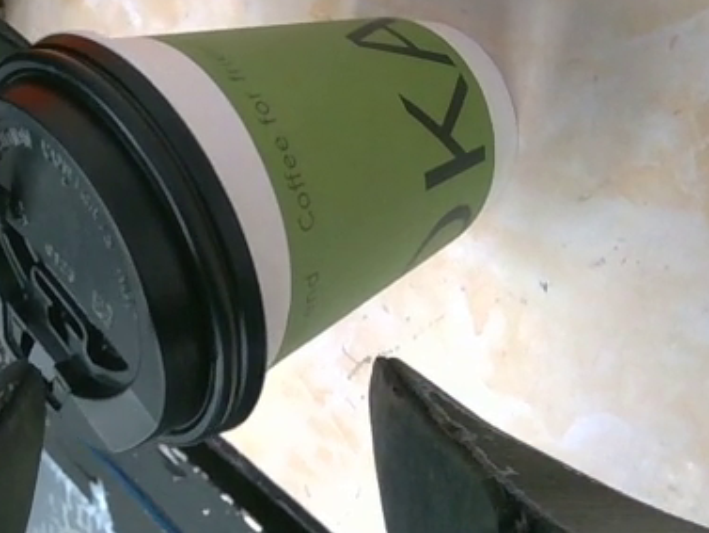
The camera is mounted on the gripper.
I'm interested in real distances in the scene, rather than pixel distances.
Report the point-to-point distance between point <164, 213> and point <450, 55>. 0.101 meters.
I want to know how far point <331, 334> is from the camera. 0.303 meters.
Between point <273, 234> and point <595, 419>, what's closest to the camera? Point <273, 234>.
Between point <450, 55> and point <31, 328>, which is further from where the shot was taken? Point <450, 55>.
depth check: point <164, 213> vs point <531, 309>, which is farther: Point <531, 309>.
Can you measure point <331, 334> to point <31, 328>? 0.145 meters.
